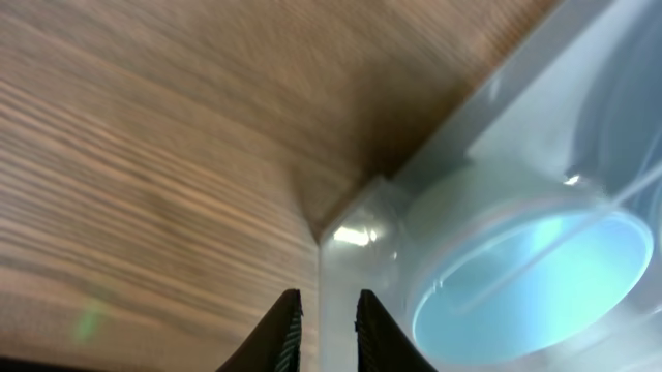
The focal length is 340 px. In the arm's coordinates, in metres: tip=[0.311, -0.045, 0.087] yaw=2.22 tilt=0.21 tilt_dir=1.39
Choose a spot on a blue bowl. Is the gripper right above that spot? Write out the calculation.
Blue bowl: at (571, 288)
Going straight down, the gripper lands at: (302, 140)
Offset right in the picture ~ 0.140 m
Offset up in the picture ~ -0.066 m
Picture right, in the arm's axes = (cos(yaw), sin(yaw)) = (cos(2.22), sin(2.22)) = (-0.605, 0.797)
Picture up, in the arm's axes = (-sin(yaw), cos(yaw)) = (-0.797, -0.605)
Move = offset right * picture right + offset up * picture up = 0.140 * (-0.605, 0.797) + (-0.066) * (-0.797, -0.605) = (-0.032, 0.152) m
New position = tip + move = (0.311, -0.045) + (-0.032, 0.152) = (0.279, 0.107) m
Length of the move = sqrt((-0.032)**2 + 0.152**2) = 0.155 m
Lined up (within 0.02 m)? 0.155 >= 0.02, so no
